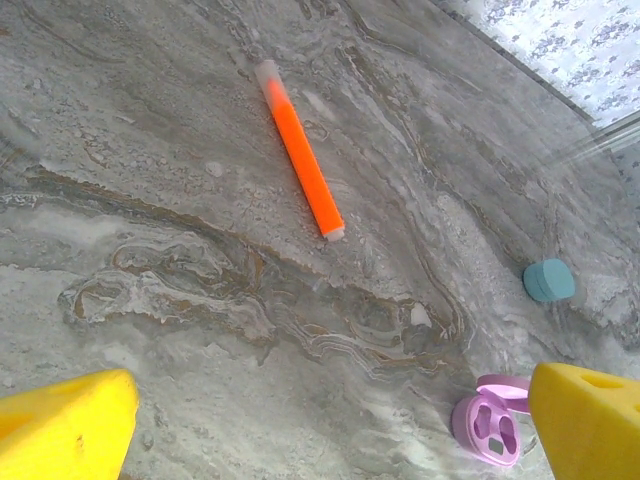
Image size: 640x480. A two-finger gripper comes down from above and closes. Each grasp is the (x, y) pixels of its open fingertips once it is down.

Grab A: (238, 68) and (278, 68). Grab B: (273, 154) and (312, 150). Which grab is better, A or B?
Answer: B

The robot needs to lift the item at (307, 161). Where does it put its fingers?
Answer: [[269, 154], [316, 152]]

